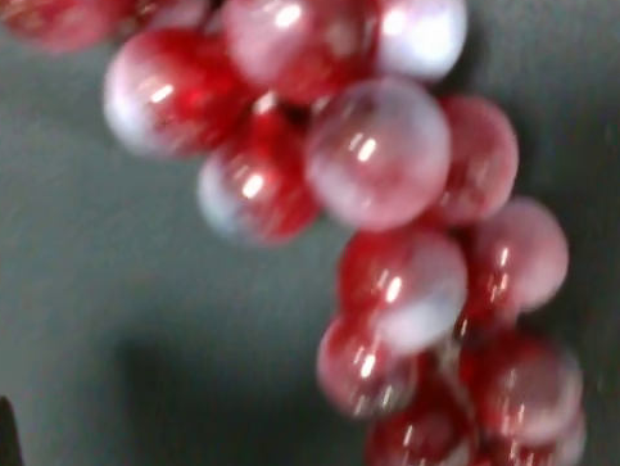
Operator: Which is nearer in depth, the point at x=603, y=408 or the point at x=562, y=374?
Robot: The point at x=562, y=374.
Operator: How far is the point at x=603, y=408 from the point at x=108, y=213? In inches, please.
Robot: 4.9 inches.
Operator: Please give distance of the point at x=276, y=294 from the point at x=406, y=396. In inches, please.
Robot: 2.0 inches.
